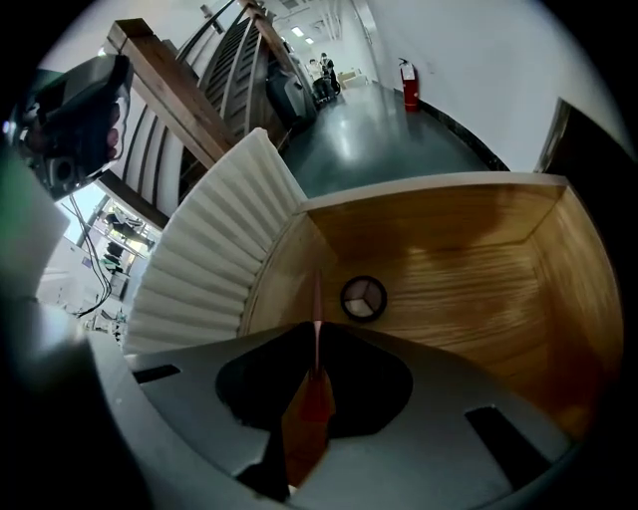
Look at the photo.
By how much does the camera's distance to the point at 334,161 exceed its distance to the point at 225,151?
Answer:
34.5 cm.
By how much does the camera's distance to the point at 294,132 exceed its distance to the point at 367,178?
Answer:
75.6 cm.
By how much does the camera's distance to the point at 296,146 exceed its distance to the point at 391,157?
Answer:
56.6 cm.
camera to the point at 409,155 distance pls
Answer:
67.3 cm.
